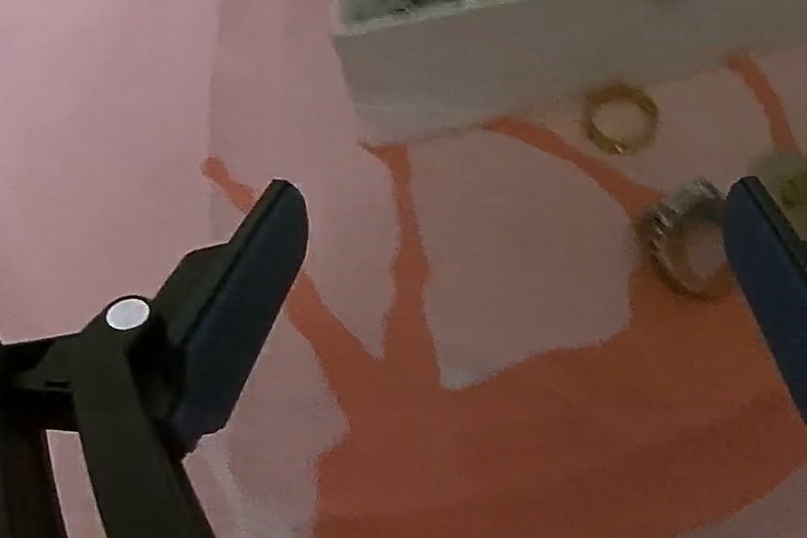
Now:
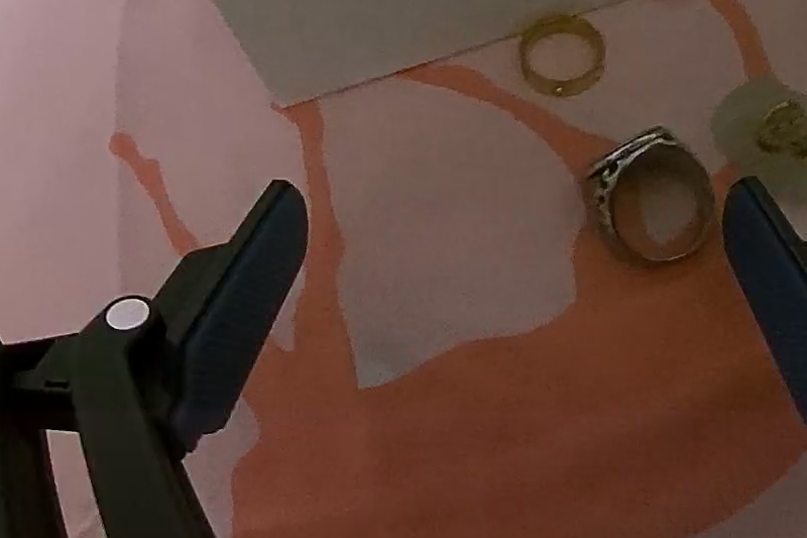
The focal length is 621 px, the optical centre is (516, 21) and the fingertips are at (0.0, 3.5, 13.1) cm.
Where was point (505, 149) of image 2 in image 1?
[573, 195]
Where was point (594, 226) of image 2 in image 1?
[649, 261]
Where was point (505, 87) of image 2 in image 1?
[574, 143]
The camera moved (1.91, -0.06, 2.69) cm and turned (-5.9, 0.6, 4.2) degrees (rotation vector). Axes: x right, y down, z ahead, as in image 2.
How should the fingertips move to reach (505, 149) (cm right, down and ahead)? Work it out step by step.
Match in image 1: (573, 195)
Lens distortion: small
Corrected for the turn = (573, 195) rotated by (5.9, -0.6, -4.2) degrees = (575, 123)
Disparity in x = 575 − 505 = 70 px
Pixels from centre = 575 − 516 = 59 px
Depth = (focal length × move right − pixels from centre × move ahead) / disparity = (621 × 1.91 − 59 × 2.69) / 70 = (1186.11 − 158.71) / 70 = 1027.4 / 70 = 14.7 cm
Right of the camera = (x − centre x) × depth / focal length = (505 − 516) × 14.7 / 621 = -0.3 cm
Down from the camera = (y − centre y) × depth / focal length = (149 − 21) × 14.7 / 621 = 3.0 cm
Offset = (right, down, depth) − fingertips = (-0.3, 3.0, 14.7) − (0.0, 3.5, 13.1) = (-0.3, -0.5, 1.6) cm
Between the fingers? no
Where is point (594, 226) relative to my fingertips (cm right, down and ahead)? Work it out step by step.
Match in image 1: (649, 261)
Lens distortion: too large to triangulate
Depth by eye ≈ 12.8 cm
Right of the camera ≈ 1.7 cm
Down from the camera ≈ 4.4 cm
Offset = (right, down, depth) − fingertips = (1.7, 4.4, 12.8) − (0.0, 3.5, 13.1) = (1.7, 0.9, -0.3) cm
Between the fingers? yes
